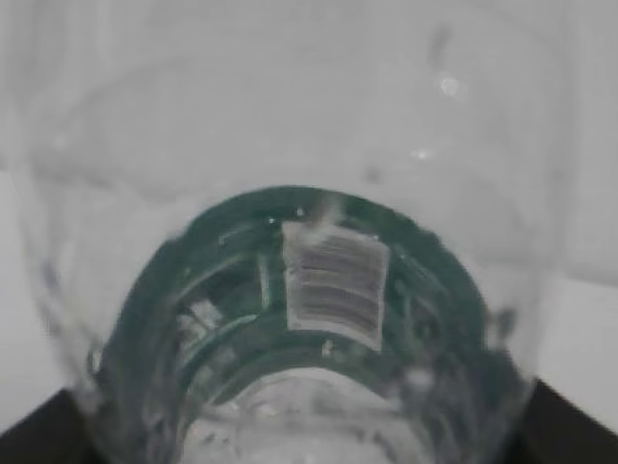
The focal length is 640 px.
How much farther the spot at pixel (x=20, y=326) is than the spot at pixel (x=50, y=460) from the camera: 31.3 cm.
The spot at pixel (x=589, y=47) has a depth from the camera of 41.4 cm.
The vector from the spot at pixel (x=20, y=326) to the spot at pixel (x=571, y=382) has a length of 32.7 cm.
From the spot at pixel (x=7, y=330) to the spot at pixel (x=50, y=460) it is 34.5 cm.
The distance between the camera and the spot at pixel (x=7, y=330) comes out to 38.4 cm.
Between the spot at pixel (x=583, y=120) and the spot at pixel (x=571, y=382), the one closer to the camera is the spot at pixel (x=571, y=382).
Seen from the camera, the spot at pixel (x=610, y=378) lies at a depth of 38.4 cm.
